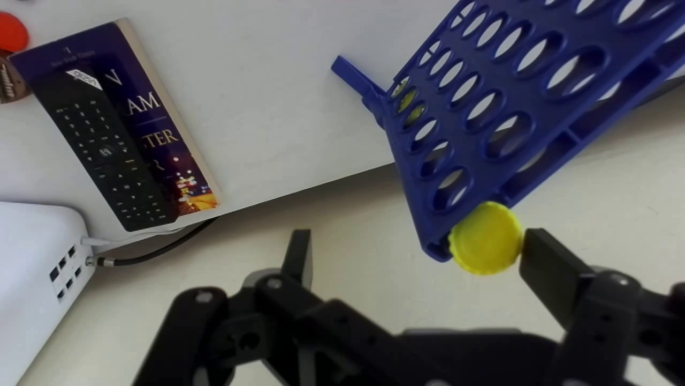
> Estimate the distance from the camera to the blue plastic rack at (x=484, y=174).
17.2 cm.
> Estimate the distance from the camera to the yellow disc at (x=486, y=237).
16.5 cm.
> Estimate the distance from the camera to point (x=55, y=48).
32.6 cm.
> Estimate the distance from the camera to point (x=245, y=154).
41.8 cm.
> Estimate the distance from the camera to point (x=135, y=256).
47.3 cm.
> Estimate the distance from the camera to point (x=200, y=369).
8.4 cm.
